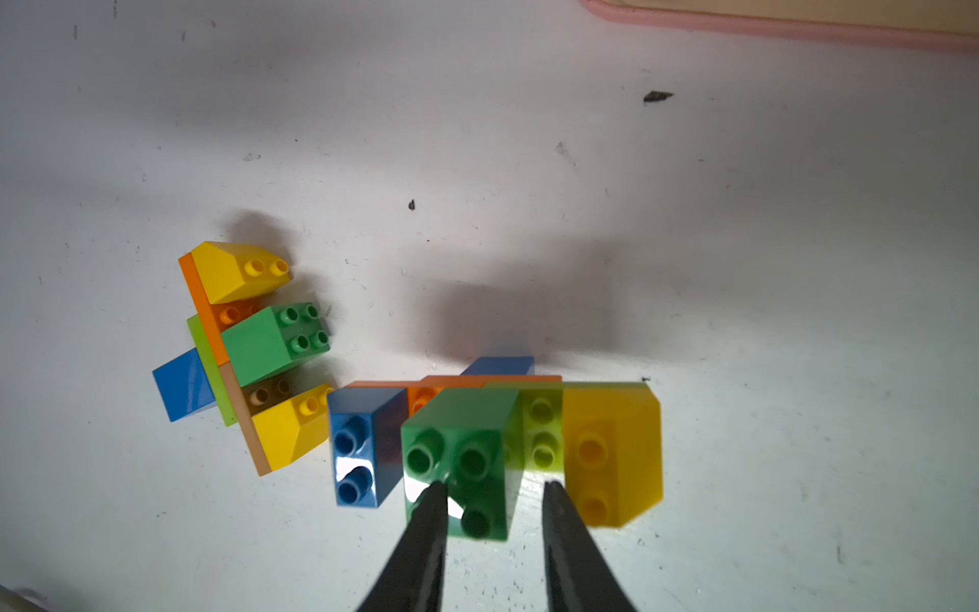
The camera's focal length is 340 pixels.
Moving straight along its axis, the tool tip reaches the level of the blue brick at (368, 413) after 0.9 in.
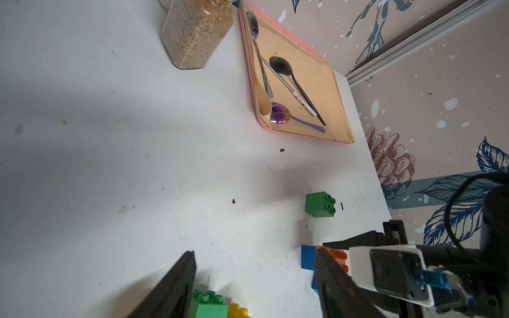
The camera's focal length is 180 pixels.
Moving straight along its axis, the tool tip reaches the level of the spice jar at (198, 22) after 6.2 in.
